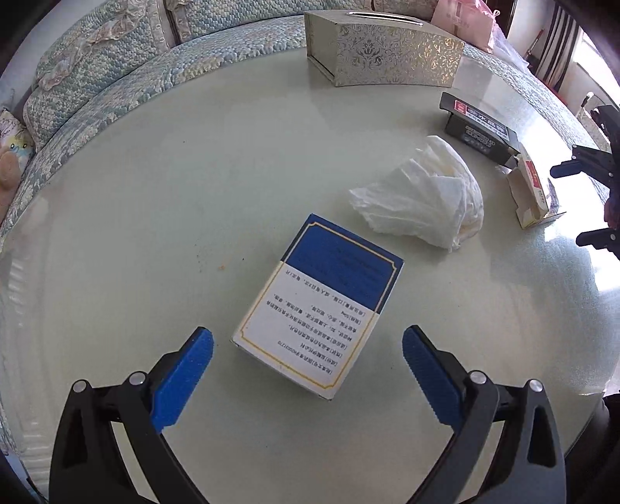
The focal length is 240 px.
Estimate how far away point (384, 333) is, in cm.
13.1
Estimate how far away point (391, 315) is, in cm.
13.5
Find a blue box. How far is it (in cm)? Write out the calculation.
Position in the image: (321, 302)
Opposite edges: (273, 275), (370, 334)
Size in the image = sqrt((370 - 273)**2 + (334 - 275)**2) = 114 px
Physical size ~ 5.9 cm
Depth = focal length * physical size / size in the image = 240 * 5.9 / 114 = 12.4 cm
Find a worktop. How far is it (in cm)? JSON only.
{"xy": [154, 202], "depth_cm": 17.7}
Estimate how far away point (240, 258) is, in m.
0.153
